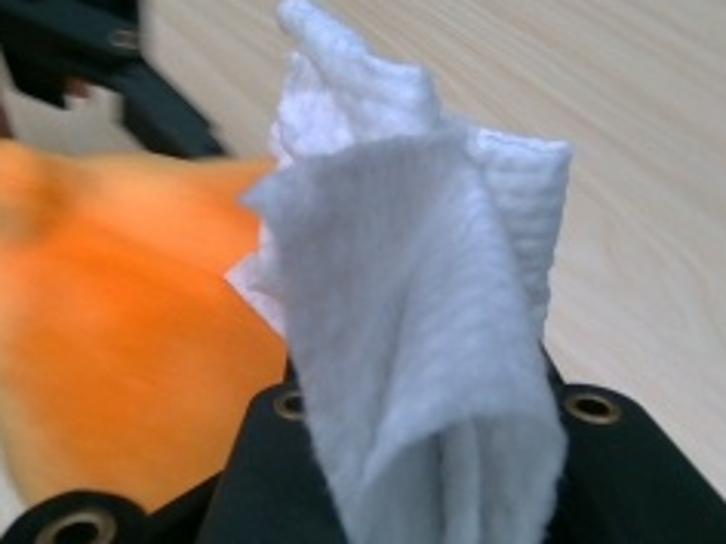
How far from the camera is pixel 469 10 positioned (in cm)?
34.1

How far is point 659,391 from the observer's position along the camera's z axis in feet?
0.70

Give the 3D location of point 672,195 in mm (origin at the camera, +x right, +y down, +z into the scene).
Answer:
(119, -30, 260)

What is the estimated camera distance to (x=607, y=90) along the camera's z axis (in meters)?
0.30

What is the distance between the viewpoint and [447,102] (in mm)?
302

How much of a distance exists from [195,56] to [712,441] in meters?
0.28

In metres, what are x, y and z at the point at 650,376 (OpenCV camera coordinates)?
(0.092, 0.033, 0.218)

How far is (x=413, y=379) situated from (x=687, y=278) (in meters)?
0.21

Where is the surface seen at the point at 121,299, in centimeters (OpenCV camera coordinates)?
(-3.9, 0.4, 10.7)

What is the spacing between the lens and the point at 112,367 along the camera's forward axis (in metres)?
0.10

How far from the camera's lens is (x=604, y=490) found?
64 mm

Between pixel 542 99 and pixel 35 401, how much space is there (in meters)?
0.25

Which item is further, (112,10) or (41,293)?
(112,10)

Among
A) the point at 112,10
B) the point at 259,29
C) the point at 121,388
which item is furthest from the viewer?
the point at 259,29

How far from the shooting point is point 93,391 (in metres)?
0.10

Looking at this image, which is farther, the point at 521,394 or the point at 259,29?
the point at 259,29

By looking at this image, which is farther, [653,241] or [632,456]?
[653,241]

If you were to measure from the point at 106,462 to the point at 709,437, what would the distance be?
17.7 cm

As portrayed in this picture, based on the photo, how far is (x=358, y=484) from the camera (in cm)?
6.1

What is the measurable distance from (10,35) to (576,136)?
0.22 m

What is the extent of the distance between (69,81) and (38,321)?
0.09m

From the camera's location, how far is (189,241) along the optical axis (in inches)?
4.21

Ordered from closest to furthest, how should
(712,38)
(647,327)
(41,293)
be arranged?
(41,293), (647,327), (712,38)
